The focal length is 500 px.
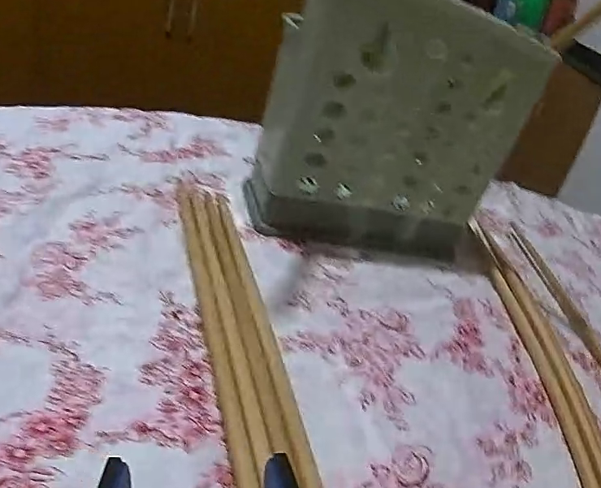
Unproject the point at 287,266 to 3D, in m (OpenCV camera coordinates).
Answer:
(-0.006, 0.011, 0.245)

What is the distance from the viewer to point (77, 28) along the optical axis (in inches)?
46.01

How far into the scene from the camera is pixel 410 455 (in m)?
0.172

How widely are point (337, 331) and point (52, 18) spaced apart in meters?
1.295

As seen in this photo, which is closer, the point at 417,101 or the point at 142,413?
the point at 142,413

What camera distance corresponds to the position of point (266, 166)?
0.260m

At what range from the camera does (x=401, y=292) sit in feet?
0.841

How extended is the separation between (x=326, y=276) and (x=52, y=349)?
0.134 metres

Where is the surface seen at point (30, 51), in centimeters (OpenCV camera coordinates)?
(-69.0, -56.3, 115.8)

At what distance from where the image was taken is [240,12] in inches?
49.93

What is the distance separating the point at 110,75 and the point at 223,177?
116.3 cm

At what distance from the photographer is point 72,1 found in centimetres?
111.9

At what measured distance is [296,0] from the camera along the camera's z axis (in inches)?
50.58

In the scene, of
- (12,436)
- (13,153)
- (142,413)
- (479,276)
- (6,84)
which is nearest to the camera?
(12,436)

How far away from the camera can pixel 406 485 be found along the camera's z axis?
160mm

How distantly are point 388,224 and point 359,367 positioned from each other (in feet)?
0.333

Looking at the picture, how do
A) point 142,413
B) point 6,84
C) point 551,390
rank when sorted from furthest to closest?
1. point 6,84
2. point 551,390
3. point 142,413

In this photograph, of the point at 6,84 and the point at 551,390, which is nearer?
the point at 551,390

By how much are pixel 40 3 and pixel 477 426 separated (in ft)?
4.489

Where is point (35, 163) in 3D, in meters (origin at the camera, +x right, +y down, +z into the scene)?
(-0.150, -0.053, 0.261)

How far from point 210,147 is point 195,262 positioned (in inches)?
5.21

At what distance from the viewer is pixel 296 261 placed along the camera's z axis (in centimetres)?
25.0

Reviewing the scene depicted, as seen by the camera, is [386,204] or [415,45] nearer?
[415,45]
